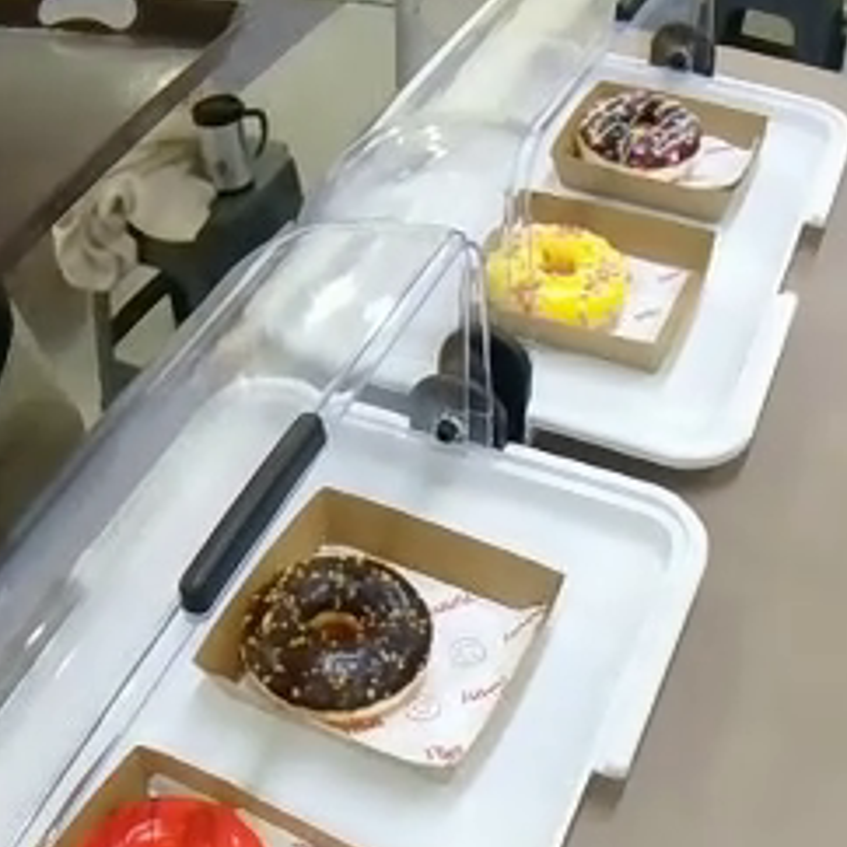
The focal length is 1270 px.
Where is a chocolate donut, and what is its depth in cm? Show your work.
Position in the image: (337, 645)
Opposite edges: (253, 602), (422, 669)
Span in the image = sqrt((422 - 253)^2 + (669 - 602)^2) = 182 px
Actual span ≈ 9.1 cm
Depth = focal length * actual span / span in the image = 1270 * 9.1 / 182 = 63.5 cm
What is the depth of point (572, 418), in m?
0.720
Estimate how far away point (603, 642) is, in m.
0.635
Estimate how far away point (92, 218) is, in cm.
171.3
